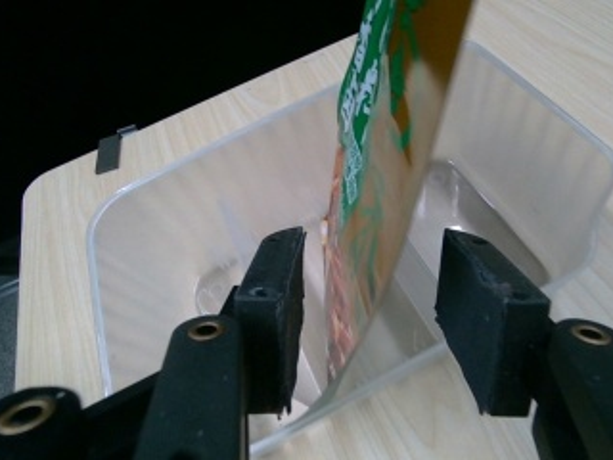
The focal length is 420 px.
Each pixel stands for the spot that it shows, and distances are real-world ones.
Operator: For the log: distance between pixel (x=309, y=140) and pixel (x=22, y=250)? No need to be exact.
Robot: Just about 0.27 m.
Operator: Estimate the true distance between pixel (x=307, y=368) and pixel (x=407, y=288). No need to be exact.
Robot: That's roughly 0.08 m.
Operator: Work out how much farther pixel (x=14, y=292) lies from the camera than pixel (x=407, y=288) does. No need to be exact.
Robot: Approximately 0.93 m.
Operator: Which object, pixel (x=309, y=140) or pixel (x=207, y=263), has more distance to the camera?
Robot: The farther one is pixel (x=207, y=263).
Operator: is the camera less than 0.7 m away from pixel (x=22, y=250)
True or false?
Robot: True
Operator: How far into the scene is pixel (x=244, y=39), counting from the camera? No need to be exact.
Robot: Looks like 0.91 m.
Operator: Guess how far pixel (x=307, y=368) is from the lens. No need to be exact.
Robot: The camera is 0.25 m from pixel (x=307, y=368).
